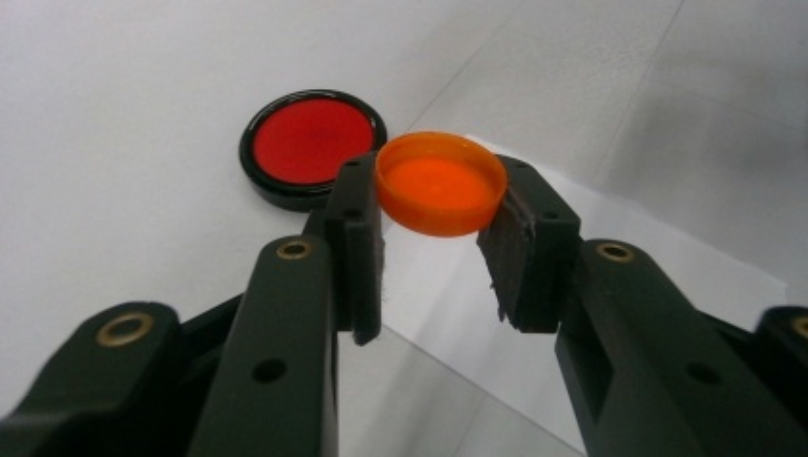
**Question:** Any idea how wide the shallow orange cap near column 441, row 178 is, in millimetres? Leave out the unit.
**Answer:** 25

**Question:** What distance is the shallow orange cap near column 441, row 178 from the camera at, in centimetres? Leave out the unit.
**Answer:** 8

